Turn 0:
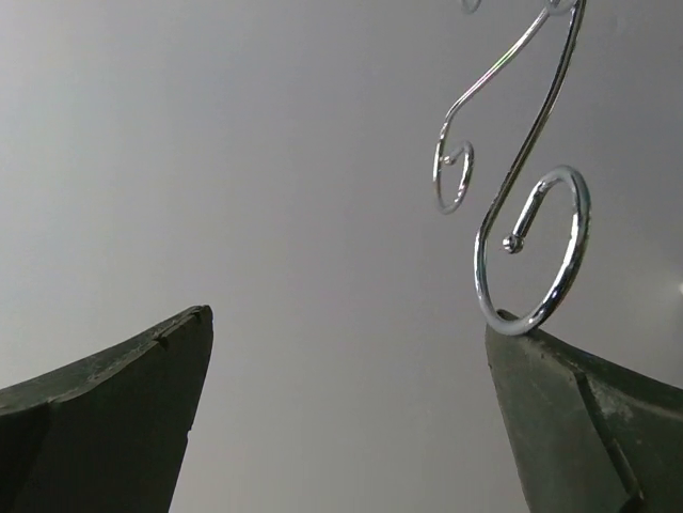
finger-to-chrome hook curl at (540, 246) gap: 39.8 centimeters
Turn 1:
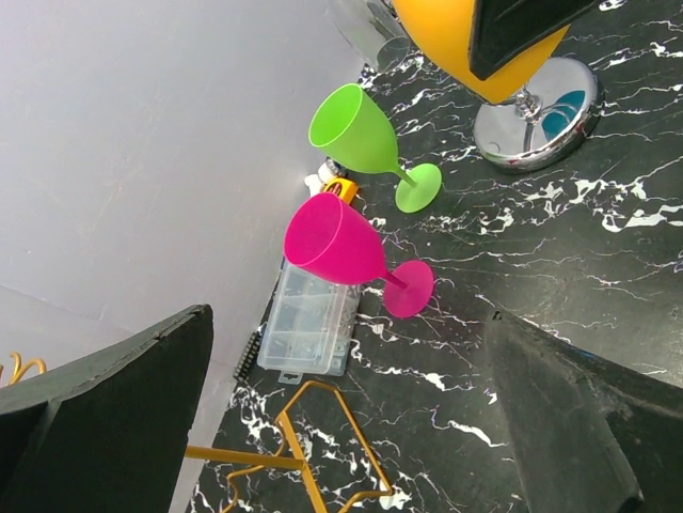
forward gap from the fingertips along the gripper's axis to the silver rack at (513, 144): 35.4 centimeters
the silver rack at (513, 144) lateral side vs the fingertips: right
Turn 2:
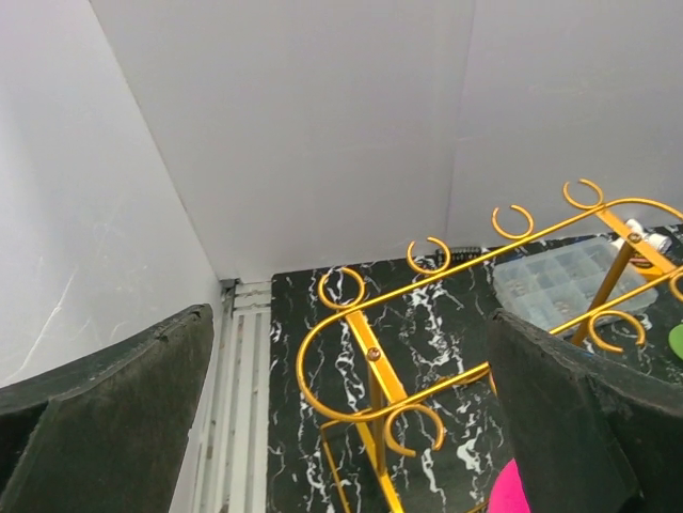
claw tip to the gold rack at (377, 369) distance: 16.5 centimeters
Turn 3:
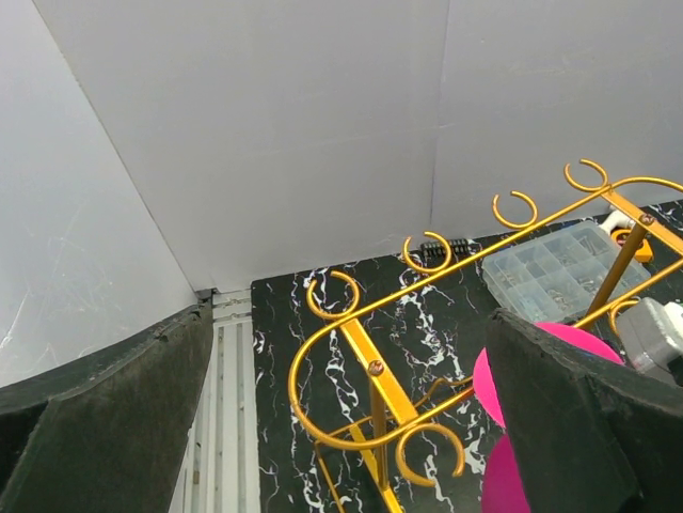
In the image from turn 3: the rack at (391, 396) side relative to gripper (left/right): right
